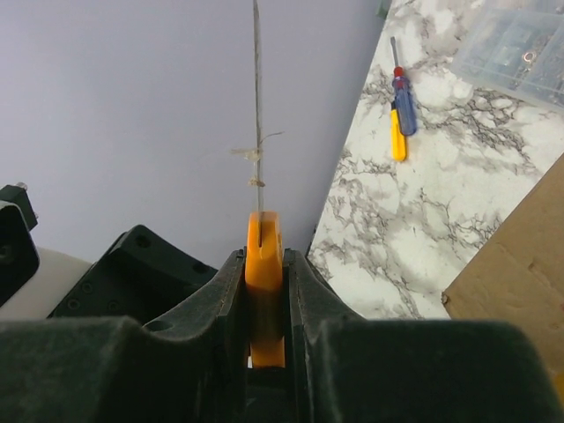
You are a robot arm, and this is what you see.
### Depth estimate for the spot at pixel (499, 257), please. (in centimetres)
About 19.0 cm from the camera.

### Need depth of the spot at pixel (185, 261) from the camera. (in centimetres)
That's 18.3 cm.

### Give the depth of the spot at pixel (233, 285) relative to the camera. (in centimetres)
Close to 10.3 cm.

### Need depth of the spot at pixel (145, 169) from the camera. (in centimetres)
It's 63.9 cm away.

### depth of the spot at pixel (242, 403)
(in centimetres)
The spot at pixel (242, 403) sits about 9.1 cm away.

### Along the viewing direction, how far away is the spot at pixel (241, 285)? (in centimetres)
I'd say 10.5 cm.

### The spot at pixel (95, 148) is how far from the camera? (in centimetres)
It's 60.1 cm away.

